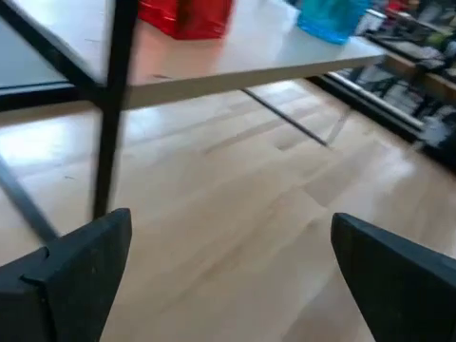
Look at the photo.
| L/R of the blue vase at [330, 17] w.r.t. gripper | right |
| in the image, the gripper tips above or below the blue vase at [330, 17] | below |
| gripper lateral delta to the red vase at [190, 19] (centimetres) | 2.0 left |
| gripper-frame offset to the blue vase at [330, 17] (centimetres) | 11.4 right, 9.9 up, 25.5 forward |
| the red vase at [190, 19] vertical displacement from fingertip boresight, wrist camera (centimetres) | 7.8 up |
